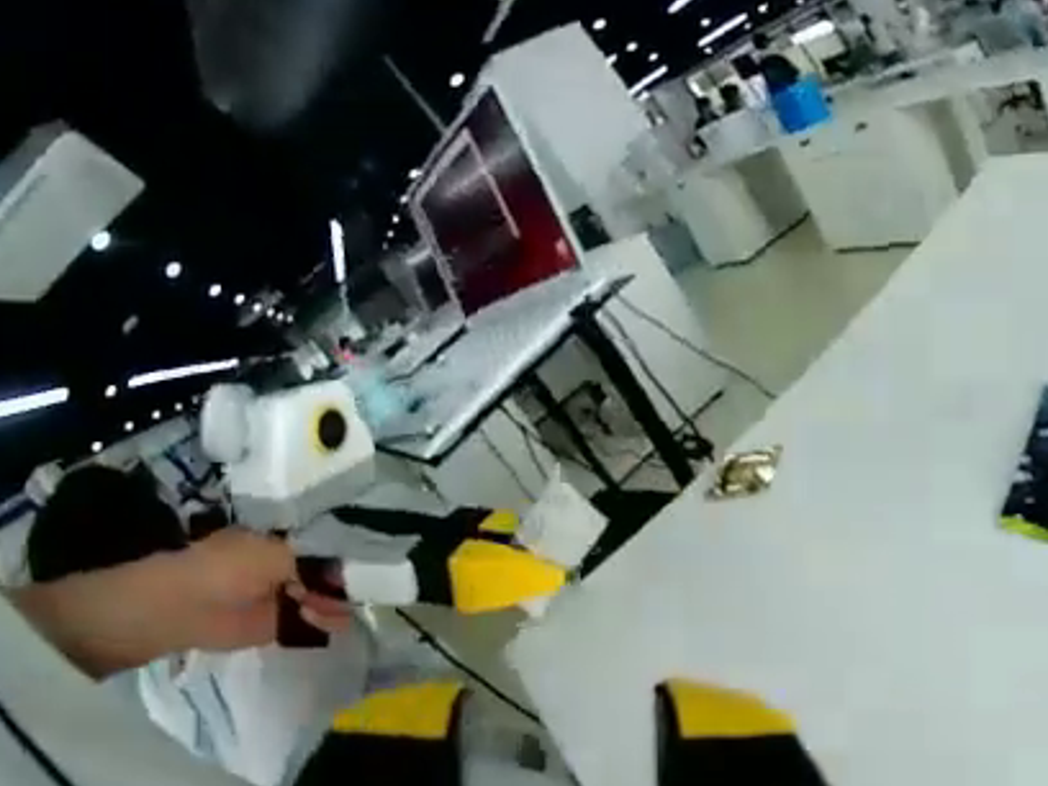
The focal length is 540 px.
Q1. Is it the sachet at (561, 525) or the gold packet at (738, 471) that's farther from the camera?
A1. gold packet

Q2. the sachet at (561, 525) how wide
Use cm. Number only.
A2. 3.0

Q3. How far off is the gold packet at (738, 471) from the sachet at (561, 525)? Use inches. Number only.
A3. 11.5

